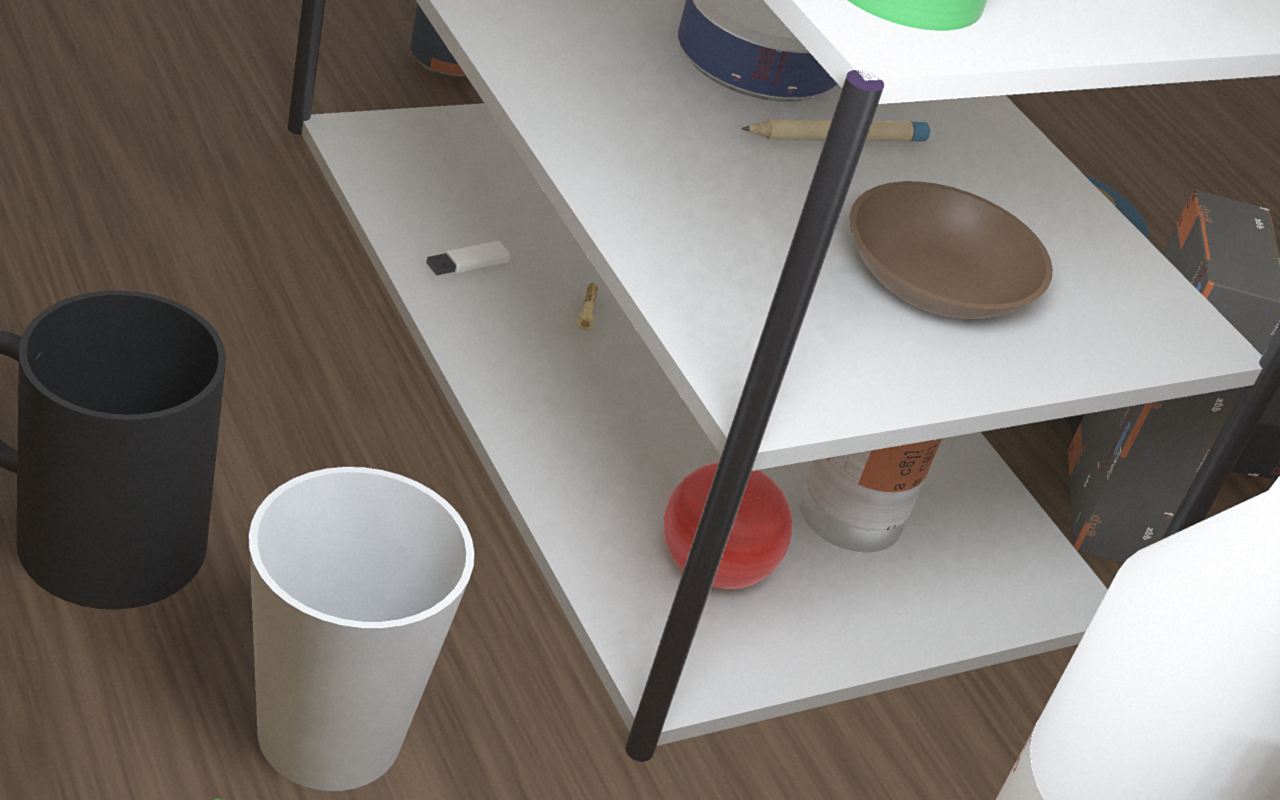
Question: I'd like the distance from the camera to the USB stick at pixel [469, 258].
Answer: 41.3 inches.

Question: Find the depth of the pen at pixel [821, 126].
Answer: 35.6 inches.

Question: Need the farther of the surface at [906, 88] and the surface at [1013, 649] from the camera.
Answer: The surface at [1013, 649].

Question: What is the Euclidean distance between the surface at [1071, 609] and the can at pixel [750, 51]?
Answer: 12.5 inches.

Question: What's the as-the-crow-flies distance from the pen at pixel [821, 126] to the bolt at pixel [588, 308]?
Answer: 7.6 inches.

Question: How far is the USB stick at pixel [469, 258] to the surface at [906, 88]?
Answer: 18.1 inches.

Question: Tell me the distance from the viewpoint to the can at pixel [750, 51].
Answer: 35.8 inches.

